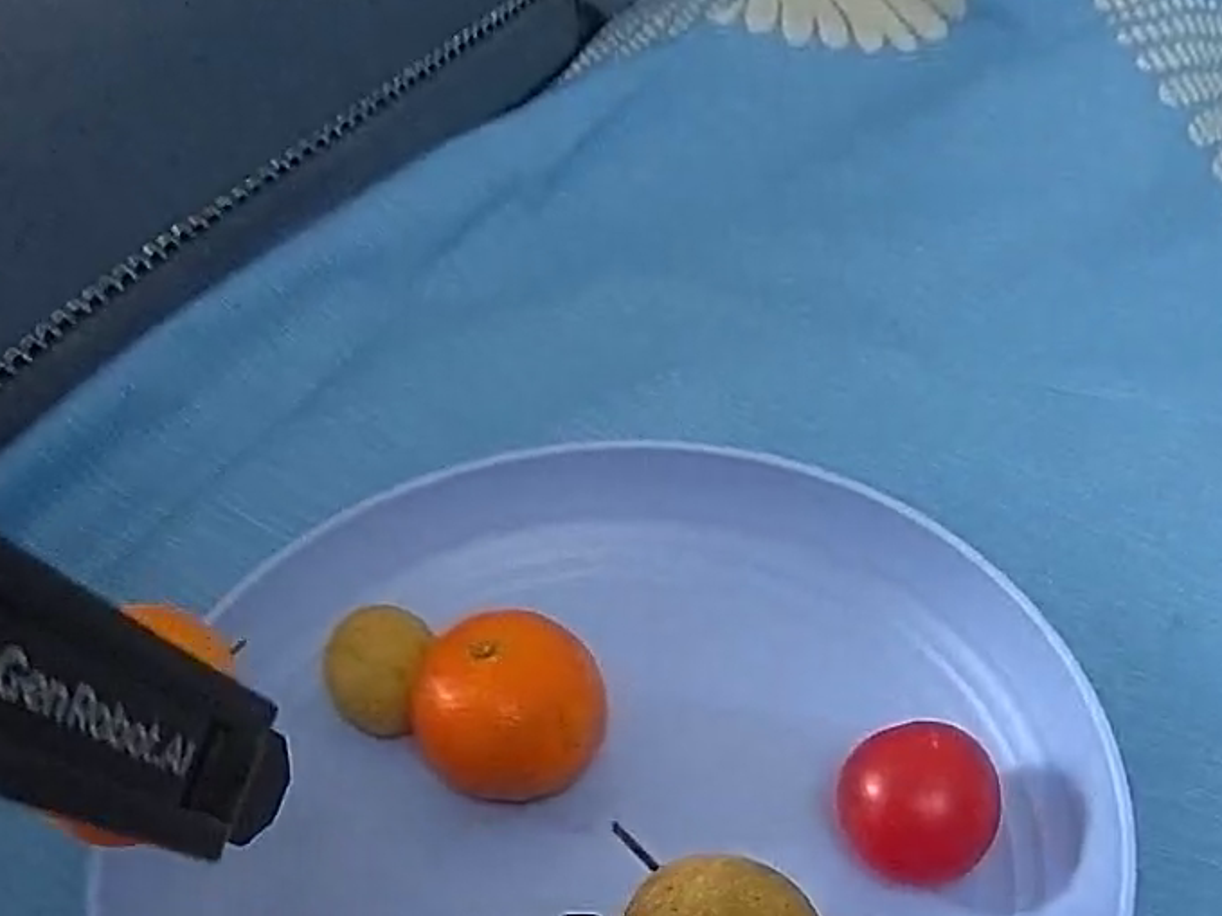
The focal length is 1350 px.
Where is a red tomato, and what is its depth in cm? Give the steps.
Pixel: (915, 794)
Opposite edges: (903, 724), (935, 884)
Size in pixels = √((935 − 903)² + (884 − 724)²) = 163 px
Actual size ≈ 3.1 cm
Distance from the camera = focal length × actual size / size in pixels = 1350 × 3.1 / 163 = 25.7 cm
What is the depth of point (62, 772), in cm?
11.4
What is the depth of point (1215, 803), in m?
0.269
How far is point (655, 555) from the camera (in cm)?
30.2
